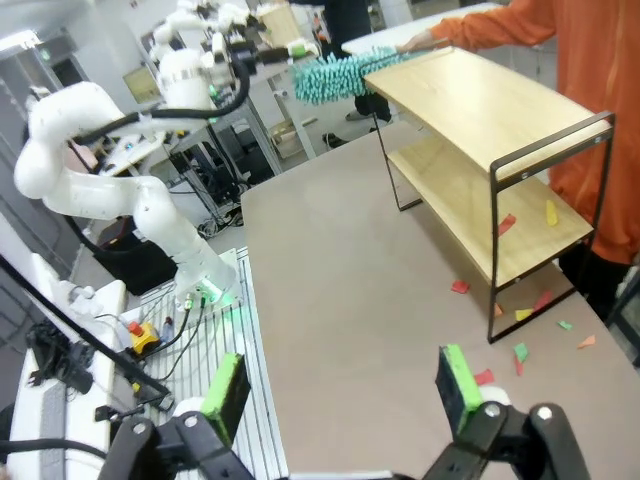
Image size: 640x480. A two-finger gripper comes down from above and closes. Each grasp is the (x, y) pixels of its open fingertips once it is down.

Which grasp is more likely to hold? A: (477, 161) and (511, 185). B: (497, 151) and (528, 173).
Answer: B

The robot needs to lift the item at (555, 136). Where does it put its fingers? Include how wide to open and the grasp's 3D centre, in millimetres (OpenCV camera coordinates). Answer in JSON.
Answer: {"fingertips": [[511, 148], [534, 164]], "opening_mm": 38, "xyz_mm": [217, -97, 331]}

